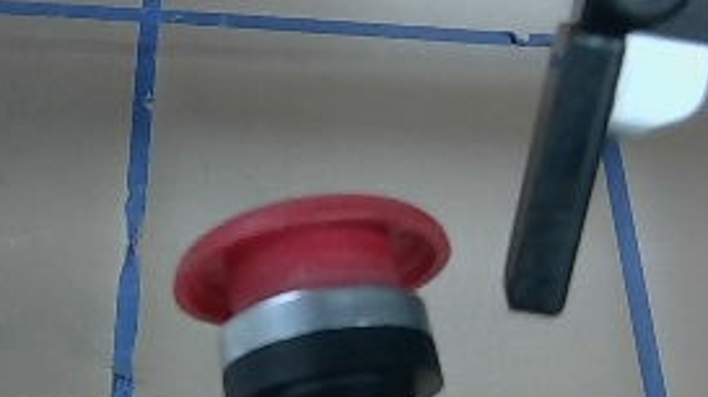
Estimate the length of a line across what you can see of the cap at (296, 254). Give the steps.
Physical span ≈ 3.9 cm
Endpoints: (174, 277), (441, 228)
Apparent span = √((441 - 174)² + (277 - 228)²) = 271 px
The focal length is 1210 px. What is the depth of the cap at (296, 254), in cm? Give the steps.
Distance from the camera = focal length × physical span / apparent span = 1210 × 3.9 / 271 = 17.4 cm
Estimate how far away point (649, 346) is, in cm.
51.7
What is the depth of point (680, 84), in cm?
15.4
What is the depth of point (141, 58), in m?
0.56
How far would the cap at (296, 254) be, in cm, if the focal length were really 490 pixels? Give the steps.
Distance from the camera = focal length × physical span / apparent span = 490 × 3.9 / 271 = 7.1 cm
